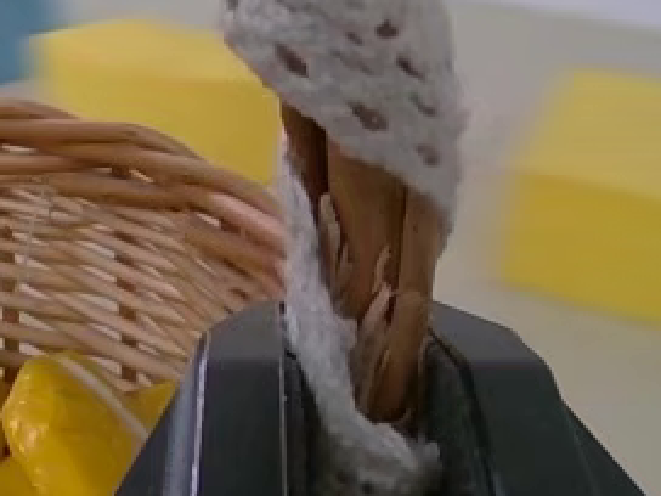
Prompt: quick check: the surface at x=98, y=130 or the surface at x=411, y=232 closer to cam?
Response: The surface at x=411, y=232.

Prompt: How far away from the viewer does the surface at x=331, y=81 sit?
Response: Around 0.070 meters.

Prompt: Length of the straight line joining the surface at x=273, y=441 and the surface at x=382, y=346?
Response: Around 0.014 meters.

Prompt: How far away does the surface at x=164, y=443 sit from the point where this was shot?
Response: Around 0.065 meters.

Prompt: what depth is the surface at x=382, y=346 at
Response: Around 0.074 meters.

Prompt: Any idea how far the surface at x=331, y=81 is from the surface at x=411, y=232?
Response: Around 0.013 meters.

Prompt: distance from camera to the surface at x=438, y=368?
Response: Around 0.076 meters.

